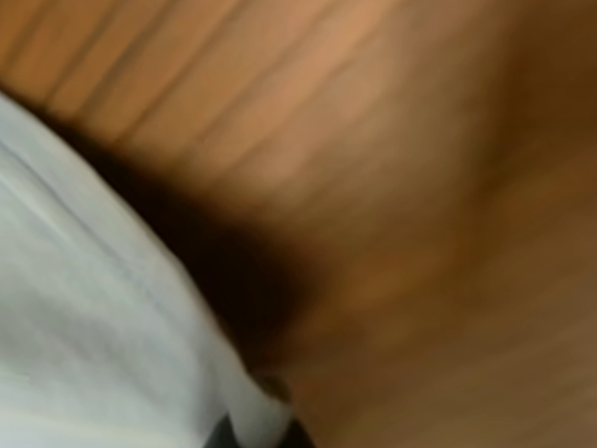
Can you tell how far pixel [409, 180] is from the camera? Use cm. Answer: 11.3
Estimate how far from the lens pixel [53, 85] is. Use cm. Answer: 12.6
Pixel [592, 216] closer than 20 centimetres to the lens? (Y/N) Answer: Y
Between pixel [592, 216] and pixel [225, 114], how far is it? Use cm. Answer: 7.0
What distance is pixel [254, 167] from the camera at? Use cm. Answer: 12.0
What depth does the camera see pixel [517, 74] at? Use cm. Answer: 10.4
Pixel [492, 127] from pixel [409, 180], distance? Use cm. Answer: 1.7
